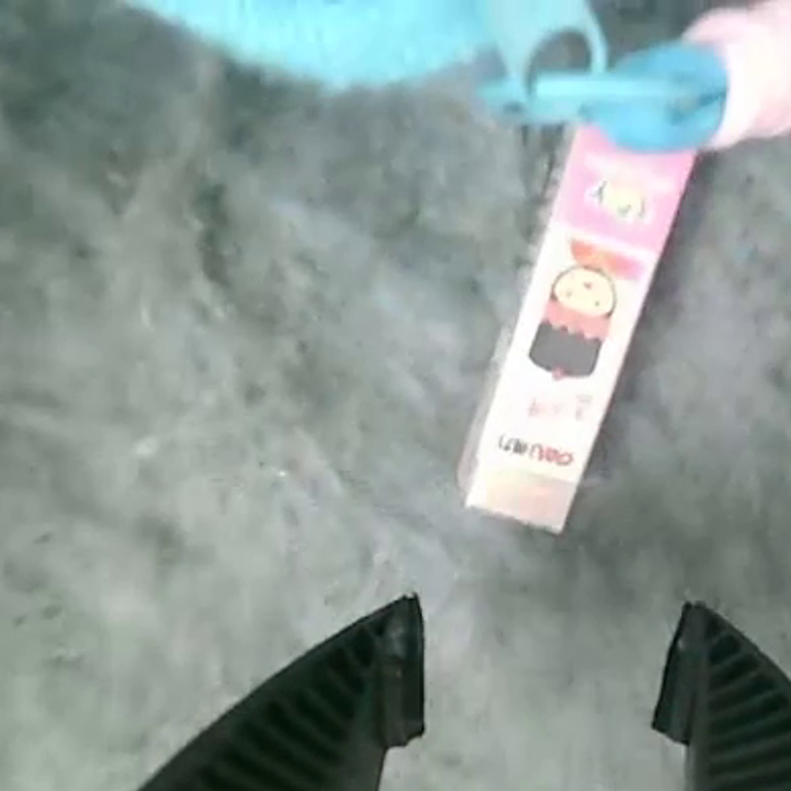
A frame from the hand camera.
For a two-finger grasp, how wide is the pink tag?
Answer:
1.6 centimetres
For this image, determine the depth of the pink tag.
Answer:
12.9 centimetres
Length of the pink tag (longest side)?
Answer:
5.3 centimetres
